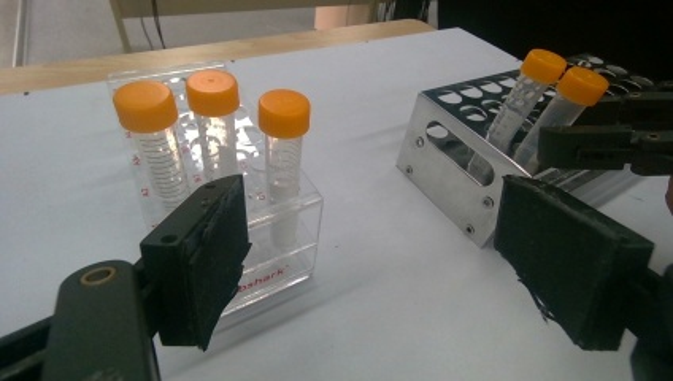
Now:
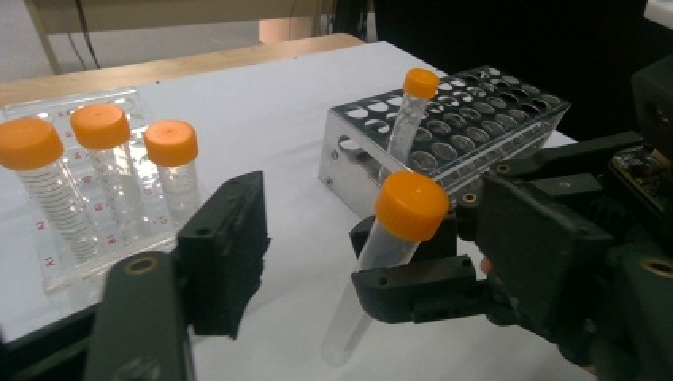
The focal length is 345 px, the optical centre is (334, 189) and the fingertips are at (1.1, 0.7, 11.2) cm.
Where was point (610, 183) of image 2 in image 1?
out of view
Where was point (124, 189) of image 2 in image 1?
[220, 162]
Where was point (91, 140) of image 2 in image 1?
[204, 106]
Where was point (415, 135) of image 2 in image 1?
[520, 124]
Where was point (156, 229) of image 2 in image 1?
[253, 205]
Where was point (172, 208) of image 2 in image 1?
[270, 184]
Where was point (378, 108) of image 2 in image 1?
[472, 94]
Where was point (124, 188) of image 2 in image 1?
[221, 160]
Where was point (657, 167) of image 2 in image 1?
out of view
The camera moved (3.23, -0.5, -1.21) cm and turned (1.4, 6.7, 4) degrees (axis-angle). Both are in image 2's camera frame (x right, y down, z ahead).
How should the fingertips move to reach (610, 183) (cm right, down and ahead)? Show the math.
Match in image 1: out of view, so can't triangulate
Estimated depth ≈ 12.6 cm
Right of the camera = (x - centre x) * depth / focal length = (610 - 334) * 12.6 / 345 = 10.1 cm
Down from the camera = (y - centre y) * depth / focal length = (183 - 189) * 12.6 / 345 = -0.2 cm
From the fingertips = (right, down, depth) - fingertips = (10.1, -0.2, 12.6) - (1.1, 0.7, 11.2) = (9.0, -0.9, 1.4) cm
Between the fingers? no
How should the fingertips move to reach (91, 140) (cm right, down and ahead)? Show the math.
Match in image 1: (204, 106)
Lens distortion: small
Corrected for the turn = (204, 106) rotated by (-1.4, -6.7, -4) degrees = (151, 122)
Disparity in x = 151 - 91 = 60 px
Pixels from centre = 151 - 334 = -183 px
Depth = (focal length * move right - pixels from centre * move ahead) / disparity = (345 * 3.23 - (-183) * (-1.21)) / 60 = (1114.35 - 221.43) / 60 = 892.92 / 60 = 14.9 cm
Right of the camera ≈ -10.7 cm
Down from the camera ≈ -2.1 cm
From the fingertips = (right, down, depth) - fingertips = (-10.7, -2.1, 14.9) - (1.1, 0.7, 11.2) = (-11.8, -2.8, 3.7) cm
Between the fingers? no
